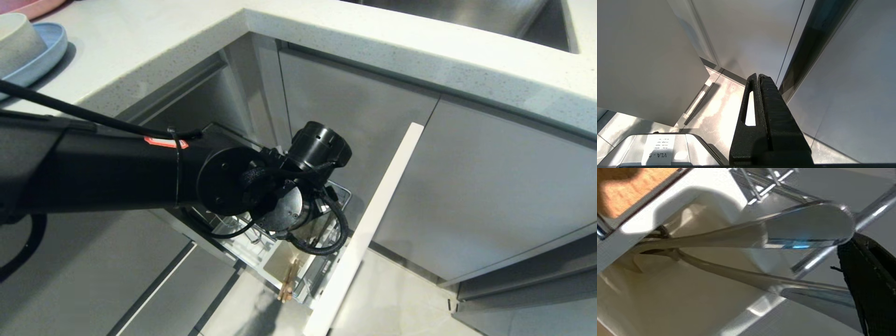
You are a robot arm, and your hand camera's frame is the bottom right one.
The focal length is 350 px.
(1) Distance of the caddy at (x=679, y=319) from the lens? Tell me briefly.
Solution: 18.4 cm, roughly.
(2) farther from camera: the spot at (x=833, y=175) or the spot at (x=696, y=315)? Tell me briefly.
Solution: the spot at (x=833, y=175)
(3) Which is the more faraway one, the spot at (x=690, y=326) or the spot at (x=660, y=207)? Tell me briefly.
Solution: The spot at (x=690, y=326), I'd say.
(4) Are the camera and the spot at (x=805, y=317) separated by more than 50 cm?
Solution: No.
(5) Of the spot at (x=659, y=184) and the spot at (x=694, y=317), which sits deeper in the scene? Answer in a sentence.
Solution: The spot at (x=694, y=317) is the farther one.
